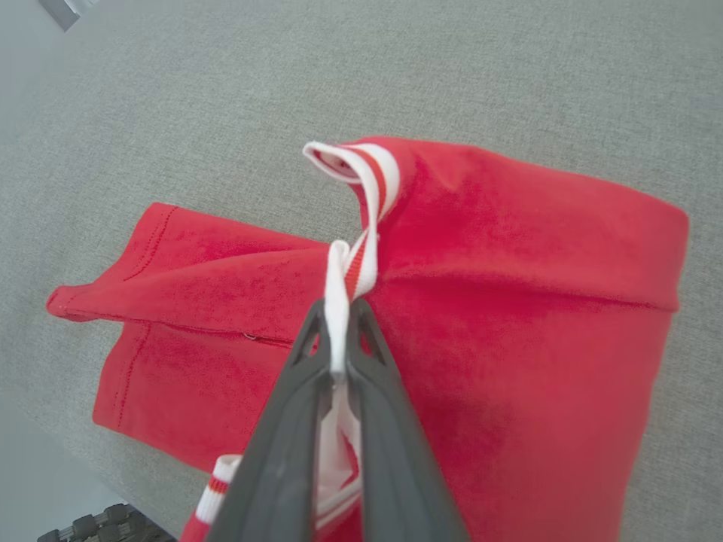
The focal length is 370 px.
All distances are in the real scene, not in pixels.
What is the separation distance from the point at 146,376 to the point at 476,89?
257mm

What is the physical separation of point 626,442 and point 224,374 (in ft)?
0.58

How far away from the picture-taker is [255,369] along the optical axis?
0.18 metres

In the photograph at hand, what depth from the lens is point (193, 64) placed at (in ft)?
0.98

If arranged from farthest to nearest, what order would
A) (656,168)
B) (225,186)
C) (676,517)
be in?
(225,186) → (656,168) → (676,517)

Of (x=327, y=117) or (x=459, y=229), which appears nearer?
(x=459, y=229)

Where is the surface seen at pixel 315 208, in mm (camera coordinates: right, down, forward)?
(-27, -37, 218)

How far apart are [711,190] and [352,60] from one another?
22.8cm

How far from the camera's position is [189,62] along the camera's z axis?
11.90 inches

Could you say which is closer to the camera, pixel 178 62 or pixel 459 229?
pixel 459 229

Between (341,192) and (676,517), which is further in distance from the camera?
(341,192)

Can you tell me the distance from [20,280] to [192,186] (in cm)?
15.4

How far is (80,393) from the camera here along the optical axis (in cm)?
21.9

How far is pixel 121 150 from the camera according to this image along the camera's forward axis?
0.28m

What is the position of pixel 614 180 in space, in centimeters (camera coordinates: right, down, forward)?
(13.1, -4.7, 19.3)

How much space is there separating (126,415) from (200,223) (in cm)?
11.3

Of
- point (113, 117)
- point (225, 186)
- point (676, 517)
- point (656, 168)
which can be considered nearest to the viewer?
point (676, 517)

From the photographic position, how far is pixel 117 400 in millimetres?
198

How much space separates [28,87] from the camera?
371mm

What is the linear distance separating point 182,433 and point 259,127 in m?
0.19

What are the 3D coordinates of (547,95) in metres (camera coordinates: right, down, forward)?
(0.112, -0.105, 0.221)

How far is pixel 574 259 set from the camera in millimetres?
163

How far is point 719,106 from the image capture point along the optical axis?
20.2 cm
